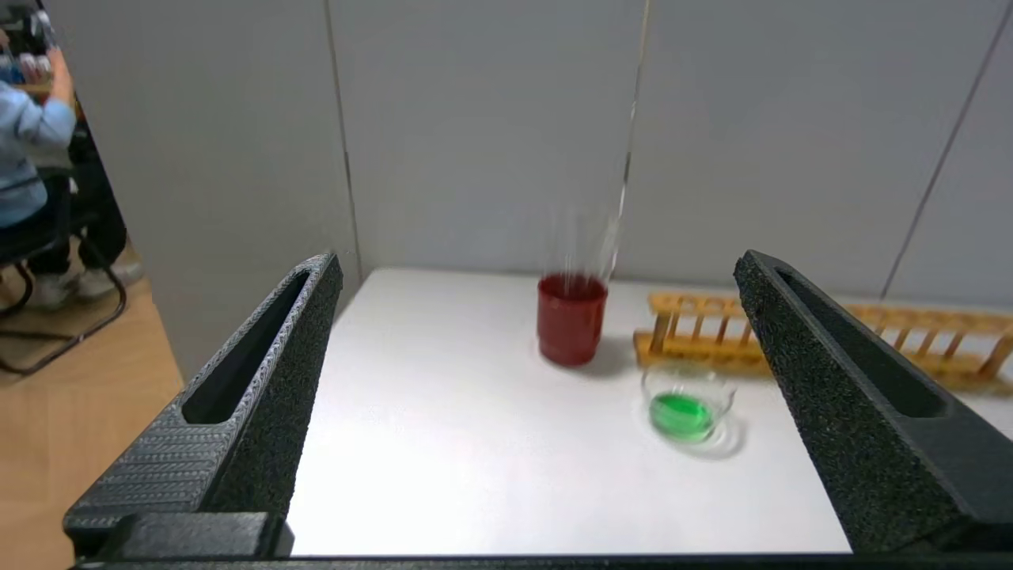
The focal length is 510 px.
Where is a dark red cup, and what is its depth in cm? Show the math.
Position in the image: (560, 291)
Edges: (570, 366), (573, 274)
Size in pixels = √((573 − 570)² + (366 − 274)²) = 92 px
True size ≈ 10.8 cm
Distance = focal length × true size ÷ size in pixels = 510 × 10.8 ÷ 92 = 59.9 cm
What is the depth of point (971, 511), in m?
0.06
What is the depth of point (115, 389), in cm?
173.5
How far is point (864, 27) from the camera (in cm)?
60.1
